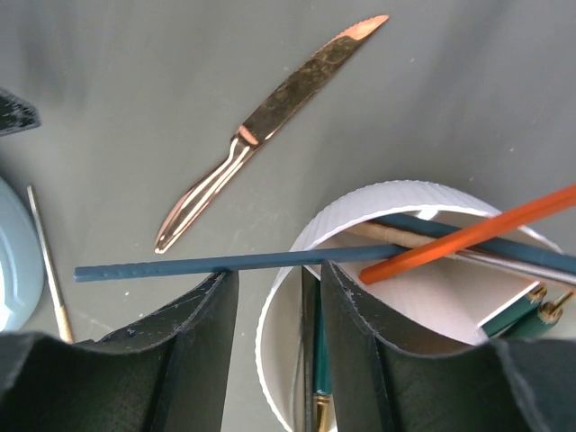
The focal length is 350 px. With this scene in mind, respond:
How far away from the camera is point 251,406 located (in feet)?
0.972

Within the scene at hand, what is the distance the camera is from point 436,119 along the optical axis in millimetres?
214

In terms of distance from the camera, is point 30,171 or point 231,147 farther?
point 30,171

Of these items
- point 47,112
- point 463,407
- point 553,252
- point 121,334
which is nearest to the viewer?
point 463,407

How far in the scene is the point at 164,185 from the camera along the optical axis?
0.836 ft

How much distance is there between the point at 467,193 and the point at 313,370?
144mm

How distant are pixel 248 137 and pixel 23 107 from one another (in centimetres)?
13.3

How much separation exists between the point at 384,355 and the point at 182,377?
0.036 meters

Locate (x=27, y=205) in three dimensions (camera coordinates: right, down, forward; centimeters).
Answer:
(-20.7, -1.1, 27.7)

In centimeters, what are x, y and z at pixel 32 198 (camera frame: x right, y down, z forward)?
(-20.0, -1.6, 27.4)

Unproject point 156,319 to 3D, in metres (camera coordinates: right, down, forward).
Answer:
(-0.031, 0.024, 0.084)

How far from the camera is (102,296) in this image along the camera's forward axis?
291 mm

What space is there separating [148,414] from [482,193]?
8.83 inches

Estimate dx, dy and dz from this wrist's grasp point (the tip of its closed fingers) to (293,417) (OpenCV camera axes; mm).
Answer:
(7, 81, 30)

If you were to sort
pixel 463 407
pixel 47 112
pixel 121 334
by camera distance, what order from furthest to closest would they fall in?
pixel 47 112
pixel 121 334
pixel 463 407

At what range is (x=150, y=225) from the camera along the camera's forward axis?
0.265 m

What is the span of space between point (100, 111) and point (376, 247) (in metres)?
0.215

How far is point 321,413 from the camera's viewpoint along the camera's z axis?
0.177 metres

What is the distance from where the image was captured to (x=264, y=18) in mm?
214

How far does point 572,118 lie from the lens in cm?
20.2

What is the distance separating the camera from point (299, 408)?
179mm

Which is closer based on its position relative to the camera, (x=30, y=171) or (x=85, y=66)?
(x=85, y=66)

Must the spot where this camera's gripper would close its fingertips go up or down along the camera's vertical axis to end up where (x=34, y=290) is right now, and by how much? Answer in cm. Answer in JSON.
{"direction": "down", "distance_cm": 3.7}

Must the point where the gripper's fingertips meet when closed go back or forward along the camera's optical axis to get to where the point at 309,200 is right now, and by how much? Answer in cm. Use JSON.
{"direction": "forward", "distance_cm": 9.1}

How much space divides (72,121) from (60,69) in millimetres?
35

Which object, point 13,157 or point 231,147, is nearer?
point 231,147

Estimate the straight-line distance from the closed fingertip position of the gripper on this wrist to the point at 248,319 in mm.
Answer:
140
